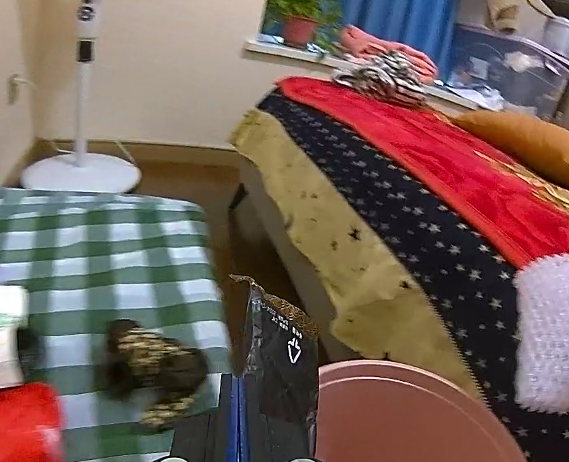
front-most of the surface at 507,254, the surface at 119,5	the surface at 507,254
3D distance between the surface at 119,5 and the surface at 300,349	145.7 centimetres
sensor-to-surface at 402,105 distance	96.0 centimetres
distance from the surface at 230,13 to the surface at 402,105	78.0 centimetres
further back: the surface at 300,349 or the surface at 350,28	the surface at 350,28
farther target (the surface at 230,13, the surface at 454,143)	the surface at 230,13
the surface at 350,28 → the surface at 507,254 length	190.7 centimetres
